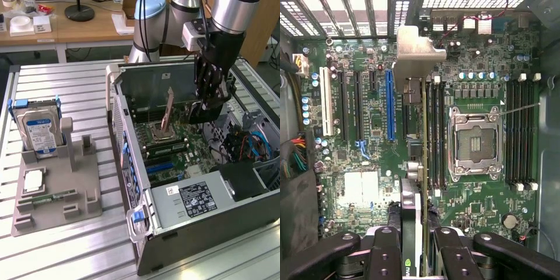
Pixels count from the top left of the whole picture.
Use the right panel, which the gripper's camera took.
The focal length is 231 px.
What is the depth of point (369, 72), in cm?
29.6
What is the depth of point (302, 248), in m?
0.24
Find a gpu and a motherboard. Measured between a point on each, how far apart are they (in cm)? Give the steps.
Gpu: at (412, 213), depth ≈ 12.8 cm
Motherboard: at (366, 187), depth ≈ 31.1 cm
Gap in the image plane ≈ 5.7 cm
Depth gap = 31.1 − 12.8 = 18.3 cm
Total distance = √(gap in the image plane² + depth gap²) = √(5.7² + 18.3²) = 19.2 cm
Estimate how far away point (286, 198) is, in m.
0.21
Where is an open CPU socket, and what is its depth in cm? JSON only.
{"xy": [475, 143], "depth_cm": 31.4}
